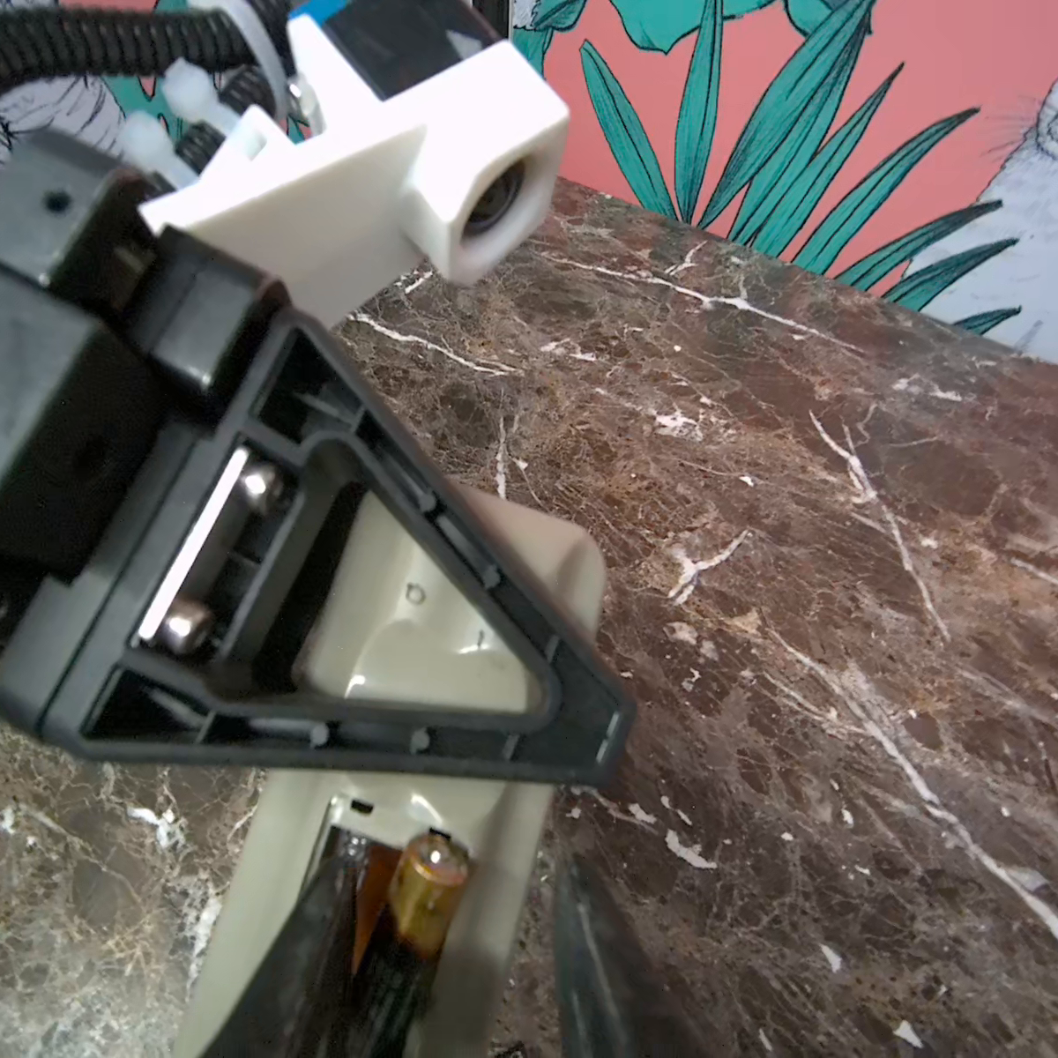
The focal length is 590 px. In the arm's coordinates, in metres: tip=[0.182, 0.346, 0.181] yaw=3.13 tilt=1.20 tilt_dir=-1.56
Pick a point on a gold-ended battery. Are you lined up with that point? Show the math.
Gold-ended battery: pixel (428, 893)
Where the gripper would land if lowered vertically: (442, 887)
Gap right in the image ≈ -0.002 m
Gap up in the image ≈ 0.000 m
Image right, in the arm's axes = (cos(yaw), sin(yaw)) = (cos(3.13), sin(3.13)) = (-1.000, 0.012)
Image up, in the arm's axes = (-sin(yaw), cos(yaw)) = (-0.012, -1.000)
Move = gap right × image right + gap up × image up = -0.002 × (-1.000, 0.012) + 0.000 × (-0.012, -1.000) = (0.002, 0.000) m
New position = tip + move = (0.182, 0.346) + (0.002, 0.000) = (0.184, 0.346) m
Length of the move = √(0.002² + 0.000²) = 0.002 m
Lined up (within 0.02 m)? 0.002 < 0.02, so yes
